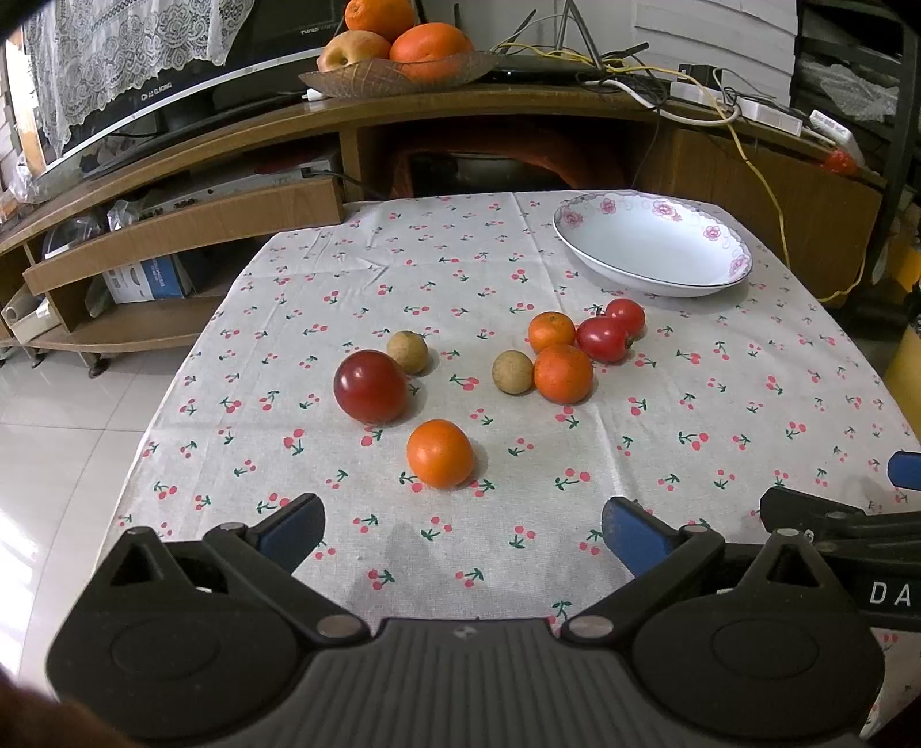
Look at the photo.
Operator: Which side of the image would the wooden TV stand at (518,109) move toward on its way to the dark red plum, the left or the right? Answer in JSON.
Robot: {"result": "left"}
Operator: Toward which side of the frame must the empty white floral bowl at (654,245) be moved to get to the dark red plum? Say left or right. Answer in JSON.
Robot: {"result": "left"}
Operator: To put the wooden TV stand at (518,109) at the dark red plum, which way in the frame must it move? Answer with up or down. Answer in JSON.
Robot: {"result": "down"}
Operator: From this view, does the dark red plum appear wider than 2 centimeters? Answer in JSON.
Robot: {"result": true}
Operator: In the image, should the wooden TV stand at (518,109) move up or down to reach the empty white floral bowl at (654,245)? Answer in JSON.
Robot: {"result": "down"}
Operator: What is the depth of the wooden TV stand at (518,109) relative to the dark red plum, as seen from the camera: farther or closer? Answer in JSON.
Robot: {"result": "farther"}
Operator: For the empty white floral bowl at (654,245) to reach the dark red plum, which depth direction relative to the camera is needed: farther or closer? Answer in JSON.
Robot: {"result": "closer"}
